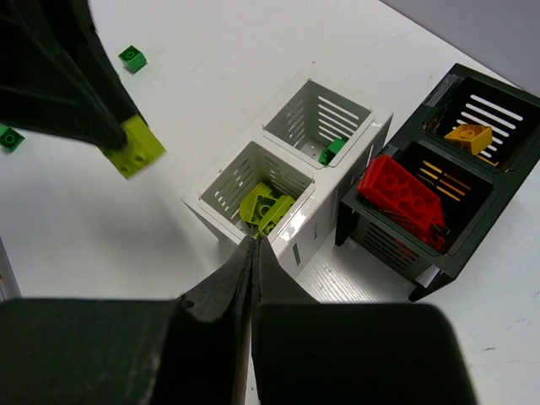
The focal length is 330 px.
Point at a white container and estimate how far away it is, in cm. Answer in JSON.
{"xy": [276, 152], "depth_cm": 30.7}
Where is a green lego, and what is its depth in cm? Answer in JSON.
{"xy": [132, 56], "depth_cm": 55.4}
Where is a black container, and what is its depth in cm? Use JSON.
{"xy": [475, 187], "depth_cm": 28.3}
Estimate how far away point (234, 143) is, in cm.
31.9
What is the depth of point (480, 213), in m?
0.258
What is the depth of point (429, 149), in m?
0.286
